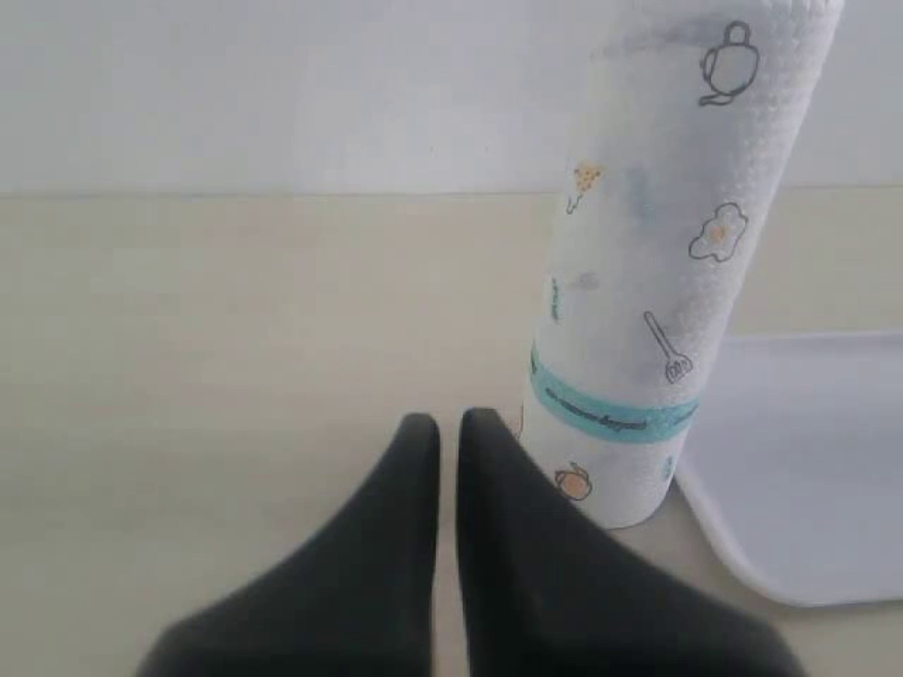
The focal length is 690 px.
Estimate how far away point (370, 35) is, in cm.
59.6
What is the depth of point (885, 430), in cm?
41.1
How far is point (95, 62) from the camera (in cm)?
58.5
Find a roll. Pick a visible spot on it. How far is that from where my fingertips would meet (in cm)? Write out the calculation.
Where the fingertips would meet: pixel (458, 492), depth ≈ 12.0 cm
Roll: pixel (663, 268), depth ≈ 26.1 cm
Ahead = object depth - fingertip depth = 26.1 - 12.0 = 14.1 cm
Right of the fingertips ≈ 7.9 cm
Down from the fingertips ≈ -4.6 cm
Distance = √(ahead² + right² + down²) = √(14.1² + 7.9² + (-4.6)²) = 16.8 cm
